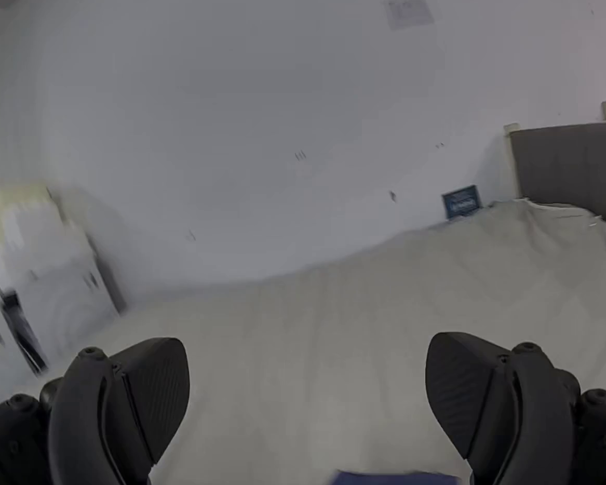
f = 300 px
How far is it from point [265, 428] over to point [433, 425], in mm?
~292 millimeters
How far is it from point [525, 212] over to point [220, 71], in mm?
~1422 millimeters
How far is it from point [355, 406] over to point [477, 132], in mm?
~1237 millimeters
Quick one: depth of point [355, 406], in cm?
~47.7 centimeters
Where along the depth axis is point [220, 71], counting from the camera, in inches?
~46.4 inches
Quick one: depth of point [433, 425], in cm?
~37.7 centimeters
